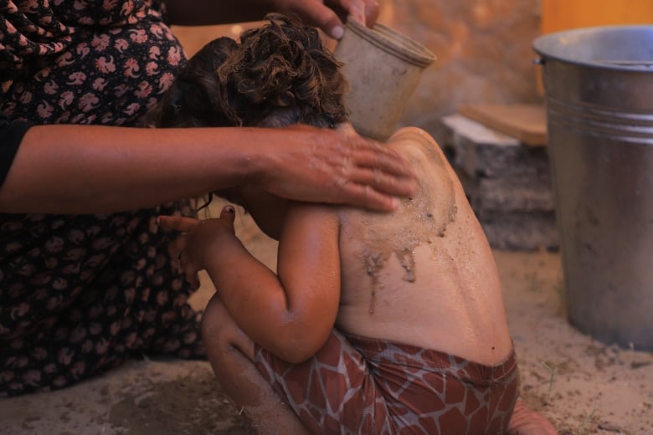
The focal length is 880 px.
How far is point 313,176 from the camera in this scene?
153 centimetres

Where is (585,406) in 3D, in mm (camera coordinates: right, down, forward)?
(622, 453, 2102)

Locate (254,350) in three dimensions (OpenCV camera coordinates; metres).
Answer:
(-0.13, 0.25, 1.65)

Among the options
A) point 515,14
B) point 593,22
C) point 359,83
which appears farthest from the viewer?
point 515,14

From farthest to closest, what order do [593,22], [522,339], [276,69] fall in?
[593,22], [522,339], [276,69]

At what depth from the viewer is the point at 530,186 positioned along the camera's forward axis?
3221 millimetres

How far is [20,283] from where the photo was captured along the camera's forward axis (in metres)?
2.02

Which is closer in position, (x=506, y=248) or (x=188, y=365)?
(x=188, y=365)

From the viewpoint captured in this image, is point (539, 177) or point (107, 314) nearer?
point (107, 314)

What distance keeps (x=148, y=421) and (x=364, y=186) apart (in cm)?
84

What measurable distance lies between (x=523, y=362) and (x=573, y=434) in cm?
38

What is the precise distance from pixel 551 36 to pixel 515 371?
118cm

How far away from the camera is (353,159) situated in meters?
1.56

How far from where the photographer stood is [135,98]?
202 cm

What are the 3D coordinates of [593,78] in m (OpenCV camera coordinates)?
(0.67, -0.35, 2.21)

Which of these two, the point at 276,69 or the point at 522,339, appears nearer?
the point at 276,69

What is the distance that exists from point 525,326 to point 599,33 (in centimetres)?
88

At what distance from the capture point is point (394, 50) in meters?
2.03

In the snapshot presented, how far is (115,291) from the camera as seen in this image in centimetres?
220

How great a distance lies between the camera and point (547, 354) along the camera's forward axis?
7.85ft

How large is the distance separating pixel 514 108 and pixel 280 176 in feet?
7.32

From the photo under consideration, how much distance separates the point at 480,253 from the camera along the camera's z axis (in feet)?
5.67

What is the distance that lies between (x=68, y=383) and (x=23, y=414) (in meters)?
0.15
